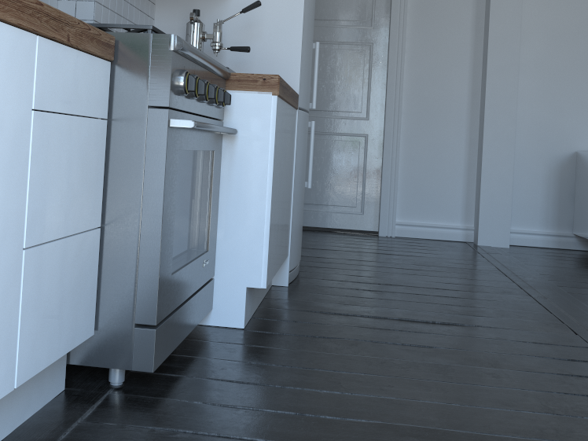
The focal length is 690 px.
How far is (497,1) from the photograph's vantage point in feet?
16.3

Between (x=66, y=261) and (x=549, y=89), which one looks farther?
(x=549, y=89)

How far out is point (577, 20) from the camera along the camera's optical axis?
5.11 metres

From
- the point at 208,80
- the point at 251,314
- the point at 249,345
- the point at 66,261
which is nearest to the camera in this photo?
the point at 66,261

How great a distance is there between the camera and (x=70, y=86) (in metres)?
1.44

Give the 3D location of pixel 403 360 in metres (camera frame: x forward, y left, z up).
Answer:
(2.20, -0.33, -0.42)

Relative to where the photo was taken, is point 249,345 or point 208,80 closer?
point 208,80

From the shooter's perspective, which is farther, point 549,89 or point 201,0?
point 549,89

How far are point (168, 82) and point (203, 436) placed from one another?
81 centimetres

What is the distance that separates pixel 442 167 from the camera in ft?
17.4

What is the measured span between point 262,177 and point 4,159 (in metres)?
1.25

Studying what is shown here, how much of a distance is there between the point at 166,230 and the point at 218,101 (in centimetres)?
57

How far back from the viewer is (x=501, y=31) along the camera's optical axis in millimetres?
4977

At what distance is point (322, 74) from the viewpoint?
5.37m

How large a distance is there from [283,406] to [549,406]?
70 centimetres

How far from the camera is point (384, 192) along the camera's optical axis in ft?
17.5

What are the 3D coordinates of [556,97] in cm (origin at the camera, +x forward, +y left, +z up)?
(518, -196, 92)

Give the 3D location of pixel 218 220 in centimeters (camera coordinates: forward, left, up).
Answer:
(241, 26, 0)

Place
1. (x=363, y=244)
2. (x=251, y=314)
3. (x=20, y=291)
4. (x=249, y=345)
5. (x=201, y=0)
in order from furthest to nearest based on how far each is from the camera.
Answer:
(x=363, y=244) > (x=201, y=0) > (x=251, y=314) > (x=249, y=345) > (x=20, y=291)

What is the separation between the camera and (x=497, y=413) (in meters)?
1.80

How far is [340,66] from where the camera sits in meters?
5.35

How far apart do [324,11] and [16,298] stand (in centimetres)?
446

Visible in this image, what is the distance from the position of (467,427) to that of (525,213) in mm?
3856
